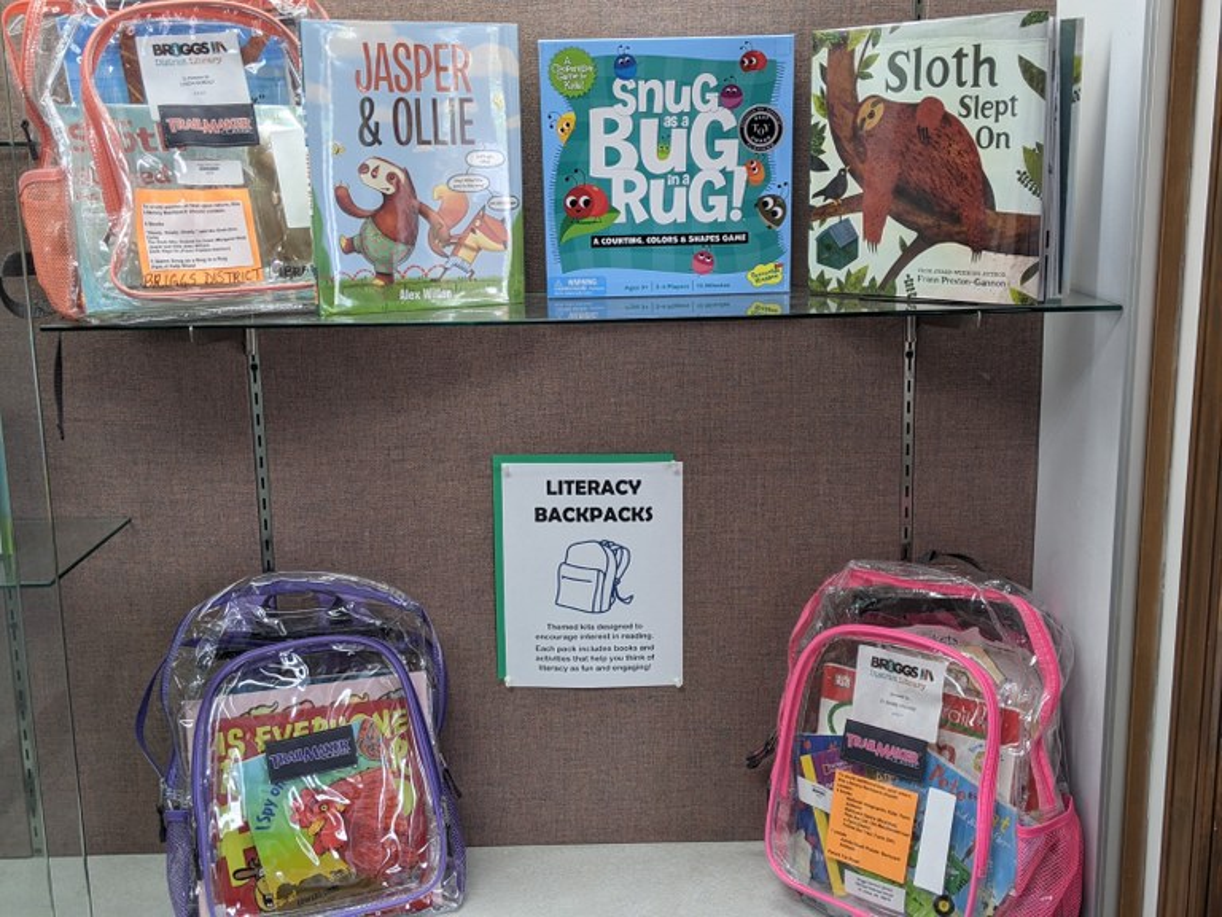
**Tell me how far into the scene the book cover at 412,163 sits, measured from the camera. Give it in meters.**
2.110 meters

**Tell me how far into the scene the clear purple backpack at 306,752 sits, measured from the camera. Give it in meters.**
2.241 meters

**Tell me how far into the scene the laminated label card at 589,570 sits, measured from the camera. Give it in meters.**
2.367 meters

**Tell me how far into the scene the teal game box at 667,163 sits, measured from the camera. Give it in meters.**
2.173 meters

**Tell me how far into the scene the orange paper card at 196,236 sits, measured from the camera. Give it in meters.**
2.101 meters

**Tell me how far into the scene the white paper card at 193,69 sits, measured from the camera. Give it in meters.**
2.088 meters

